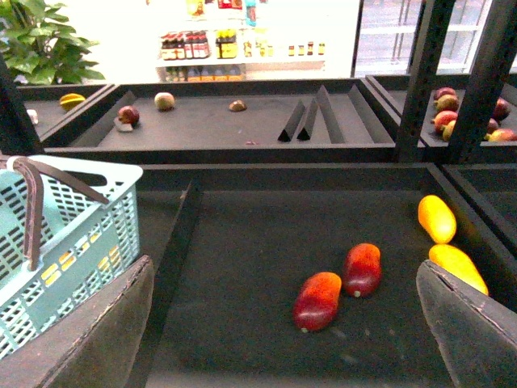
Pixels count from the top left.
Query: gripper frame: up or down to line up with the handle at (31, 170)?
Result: down
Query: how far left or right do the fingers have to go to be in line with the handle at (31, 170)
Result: 25.9 centimeters left
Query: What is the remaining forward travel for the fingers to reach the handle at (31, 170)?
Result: 24.2 centimeters
